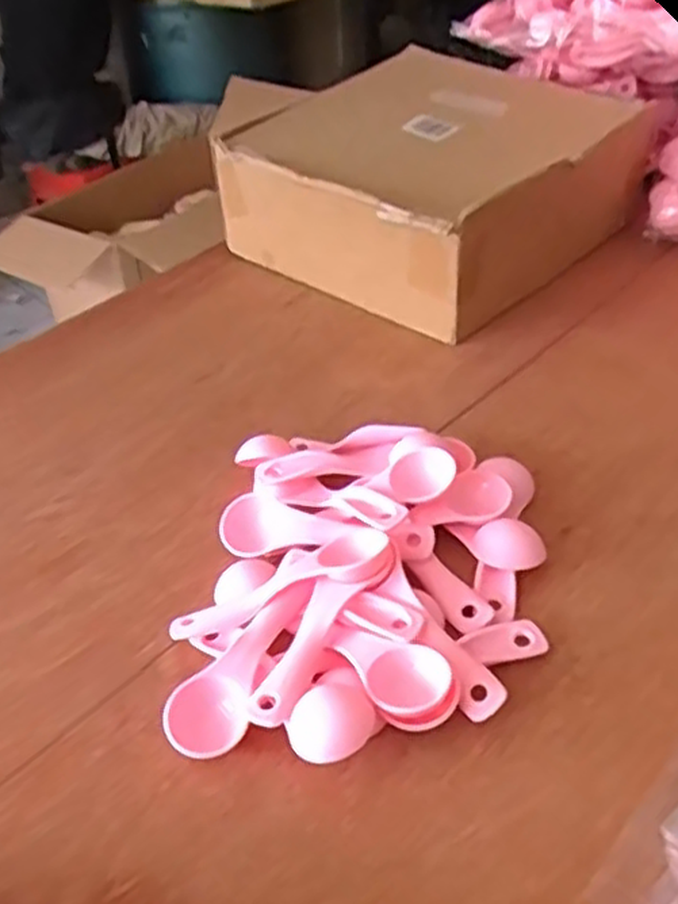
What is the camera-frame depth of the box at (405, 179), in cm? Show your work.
Edge pixels: (214, 126), (621, 227)
Actual size across the line of sight ≈ 35.0 cm
Size in the image = √((621 − 214)² + (227 − 126)²) = 419 px
Focal length ≈ 810 px
Distance from the camera = focal length × actual size ÷ size in the image = 810 × 35.0 ÷ 419 = 67.7 cm
